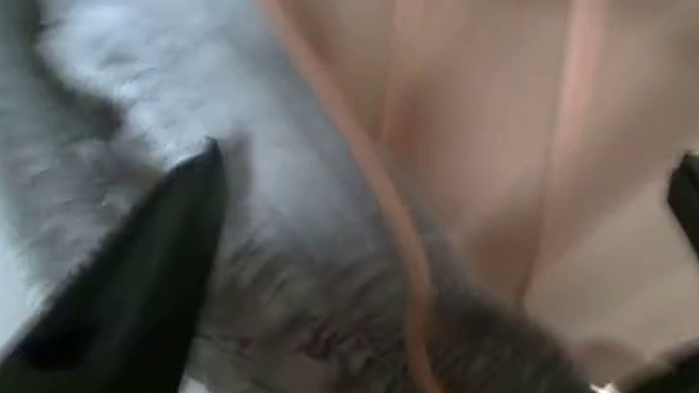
Need to know the nearer one: point (657, 93) or point (603, 168).
1: point (603, 168)
2: point (657, 93)
2
Quick sanity check: point (673, 20) more than 20cm out from the camera?
1: Yes
2: No
1
How far back from the lens is point (443, 199)?
1: 35.7cm
2: 71.8cm
2
For this image, is point (378, 58) less than 100cm away from the camera?
1: No
2: Yes
2
What's the depth to point (474, 180)?
1: 99.8cm
2: 46.4cm
3: 68.1cm
3
Estimate how far from the lens point (582, 99) is.
1: 165.9cm
2: 96.5cm
3: 32.7cm
4: 56.1cm
4
